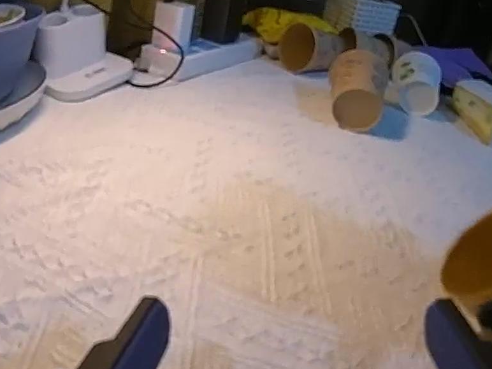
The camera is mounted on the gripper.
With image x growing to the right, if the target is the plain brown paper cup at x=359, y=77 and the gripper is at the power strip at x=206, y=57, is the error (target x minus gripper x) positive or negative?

Positive.

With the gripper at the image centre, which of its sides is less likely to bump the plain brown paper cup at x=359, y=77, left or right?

Left.

